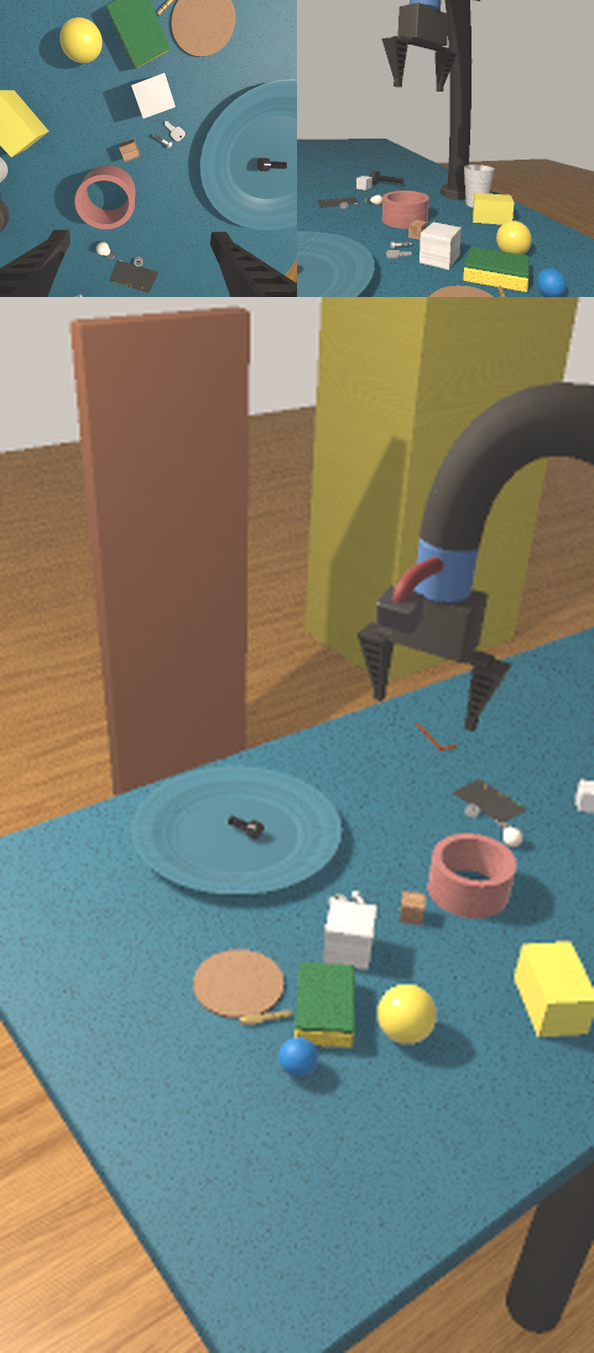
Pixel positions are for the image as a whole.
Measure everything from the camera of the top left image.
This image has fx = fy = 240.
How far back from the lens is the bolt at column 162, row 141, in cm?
That's 39.3cm.
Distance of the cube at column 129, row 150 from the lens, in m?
It's 0.378m away.
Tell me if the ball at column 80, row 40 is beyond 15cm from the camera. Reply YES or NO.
YES
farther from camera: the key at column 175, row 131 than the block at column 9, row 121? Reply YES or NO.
YES
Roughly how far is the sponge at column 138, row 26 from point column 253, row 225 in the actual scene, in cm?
Best guess: 37.6cm.
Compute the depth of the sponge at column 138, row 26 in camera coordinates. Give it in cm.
Depth: 33.5cm.
